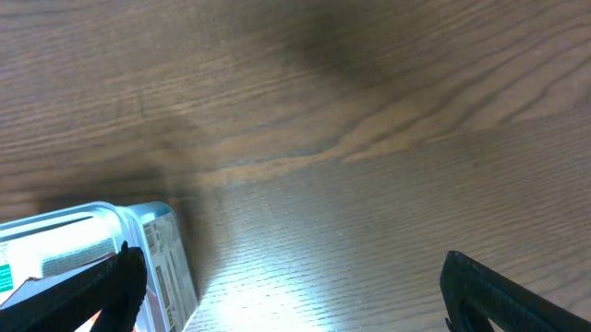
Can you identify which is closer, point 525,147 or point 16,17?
point 525,147

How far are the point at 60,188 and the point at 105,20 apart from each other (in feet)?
0.539

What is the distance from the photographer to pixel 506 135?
0.862 ft

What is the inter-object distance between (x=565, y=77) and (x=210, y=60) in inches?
12.45

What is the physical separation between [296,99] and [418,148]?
11.7 cm

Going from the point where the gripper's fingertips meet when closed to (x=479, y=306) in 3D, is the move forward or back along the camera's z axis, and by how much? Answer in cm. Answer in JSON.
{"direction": "back", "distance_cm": 1.8}

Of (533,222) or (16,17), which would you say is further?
(16,17)

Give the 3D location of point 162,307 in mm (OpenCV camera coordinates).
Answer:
(-89, 98, 203)

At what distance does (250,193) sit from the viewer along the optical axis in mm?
273

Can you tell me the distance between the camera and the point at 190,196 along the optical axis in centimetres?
27.6

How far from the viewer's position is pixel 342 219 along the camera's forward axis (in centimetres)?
27.0

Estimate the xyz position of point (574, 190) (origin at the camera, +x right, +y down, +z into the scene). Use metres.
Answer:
(0.247, 0.023, 0.260)

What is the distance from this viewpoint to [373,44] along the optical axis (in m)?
0.268

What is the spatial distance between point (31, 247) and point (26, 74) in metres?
0.172

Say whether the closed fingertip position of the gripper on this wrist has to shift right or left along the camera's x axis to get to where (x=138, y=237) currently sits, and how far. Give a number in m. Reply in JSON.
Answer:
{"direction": "left", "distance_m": 0.100}

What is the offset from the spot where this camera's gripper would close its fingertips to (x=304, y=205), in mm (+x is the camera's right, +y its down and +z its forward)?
(11, 2, 176)

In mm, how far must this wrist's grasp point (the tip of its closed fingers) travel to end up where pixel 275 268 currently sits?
188

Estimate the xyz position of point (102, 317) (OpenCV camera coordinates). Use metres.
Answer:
(-0.053, 0.042, 0.082)

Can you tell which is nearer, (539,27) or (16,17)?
(539,27)

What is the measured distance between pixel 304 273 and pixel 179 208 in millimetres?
129

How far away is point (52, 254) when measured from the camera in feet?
0.713

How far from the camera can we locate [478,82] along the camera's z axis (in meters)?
0.264

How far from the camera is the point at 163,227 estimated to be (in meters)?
0.243

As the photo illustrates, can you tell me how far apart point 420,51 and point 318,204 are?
16.5 cm

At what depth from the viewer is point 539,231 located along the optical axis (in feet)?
0.857
